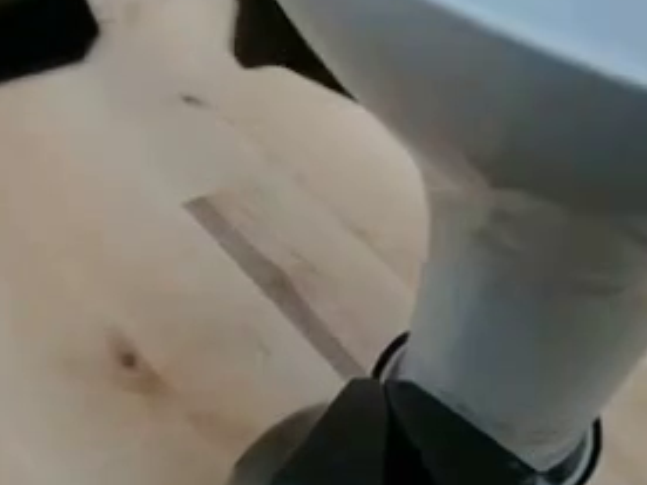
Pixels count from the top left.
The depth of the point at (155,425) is 7.9 in.
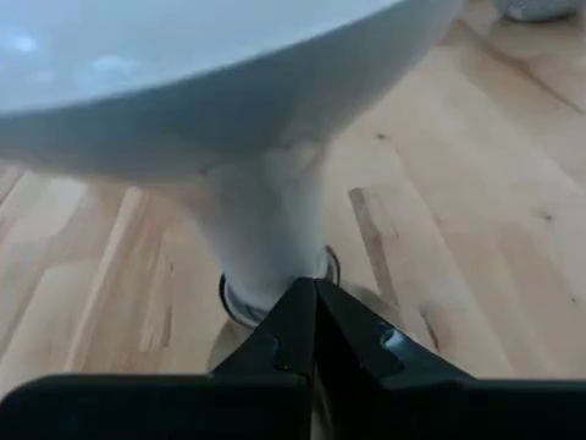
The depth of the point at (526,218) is 8.7 in.
